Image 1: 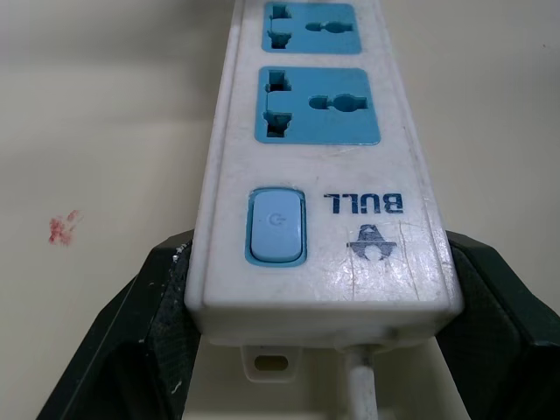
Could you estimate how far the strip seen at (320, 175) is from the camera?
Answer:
Around 3.3 inches.
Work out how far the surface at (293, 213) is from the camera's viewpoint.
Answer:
Around 3.0 inches.
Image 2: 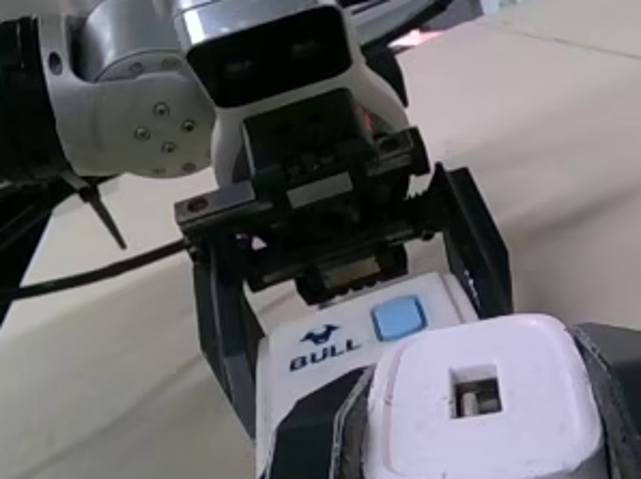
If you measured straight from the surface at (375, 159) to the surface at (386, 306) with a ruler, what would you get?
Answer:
Around 1.9 inches.
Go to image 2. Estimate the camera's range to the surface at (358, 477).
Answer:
Around 2.9 inches.
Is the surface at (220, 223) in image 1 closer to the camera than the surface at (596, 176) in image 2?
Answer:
Yes.
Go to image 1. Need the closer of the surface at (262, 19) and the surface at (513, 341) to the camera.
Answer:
The surface at (513, 341).
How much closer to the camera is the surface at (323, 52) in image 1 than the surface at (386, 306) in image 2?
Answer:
4.1 inches.
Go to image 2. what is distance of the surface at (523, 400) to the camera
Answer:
Around 3.1 inches.
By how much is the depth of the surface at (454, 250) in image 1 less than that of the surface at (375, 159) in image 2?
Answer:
6.7 inches.
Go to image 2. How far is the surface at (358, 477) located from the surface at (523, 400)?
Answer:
Around 0.7 inches.
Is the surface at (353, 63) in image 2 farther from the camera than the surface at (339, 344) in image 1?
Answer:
Yes.
